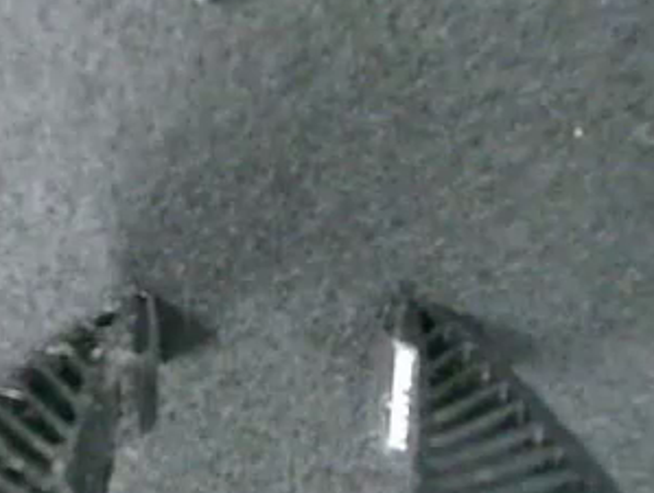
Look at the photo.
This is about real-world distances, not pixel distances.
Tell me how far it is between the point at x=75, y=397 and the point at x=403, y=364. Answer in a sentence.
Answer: A string stretched from the point at x=75, y=397 to the point at x=403, y=364 would measure 1.4 inches.
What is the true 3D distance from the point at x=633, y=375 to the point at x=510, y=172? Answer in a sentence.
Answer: The distance of the point at x=633, y=375 from the point at x=510, y=172 is about 1.3 inches.
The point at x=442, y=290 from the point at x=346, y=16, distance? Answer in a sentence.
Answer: The actual distance between the point at x=442, y=290 and the point at x=346, y=16 is close to 1.4 inches.
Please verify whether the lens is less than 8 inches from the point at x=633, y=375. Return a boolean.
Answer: True
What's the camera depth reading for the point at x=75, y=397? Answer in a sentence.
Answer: Relative to the camera, the point at x=75, y=397 sits at a depth of 3.9 inches.
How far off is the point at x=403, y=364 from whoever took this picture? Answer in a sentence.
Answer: As far as I can tell, the point at x=403, y=364 is 4.5 inches from the camera.
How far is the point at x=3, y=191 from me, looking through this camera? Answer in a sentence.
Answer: The camera depth at the point at x=3, y=191 is 4.4 inches.
